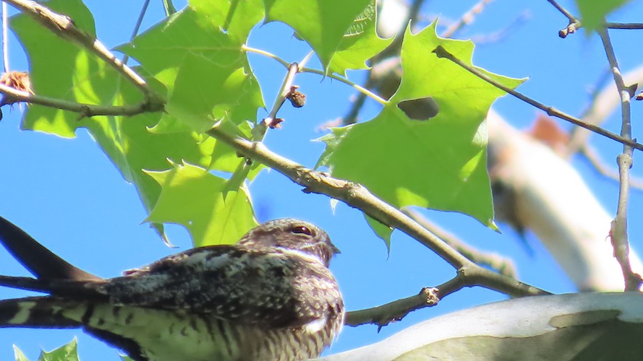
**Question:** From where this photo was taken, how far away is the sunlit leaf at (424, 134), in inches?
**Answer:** Roughly 28.0 in

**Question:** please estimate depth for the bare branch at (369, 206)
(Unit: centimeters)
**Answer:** Roughly 72.9 cm

